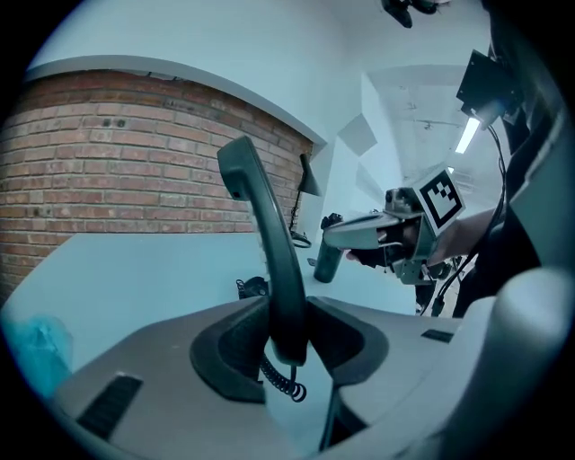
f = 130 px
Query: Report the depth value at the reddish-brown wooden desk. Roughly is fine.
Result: I don't see the reddish-brown wooden desk anywhere in the frame.
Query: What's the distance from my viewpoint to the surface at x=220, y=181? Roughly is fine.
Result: ~59 cm
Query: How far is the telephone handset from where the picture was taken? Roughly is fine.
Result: ~9 cm
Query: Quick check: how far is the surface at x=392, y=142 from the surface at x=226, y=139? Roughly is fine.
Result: ~286 cm
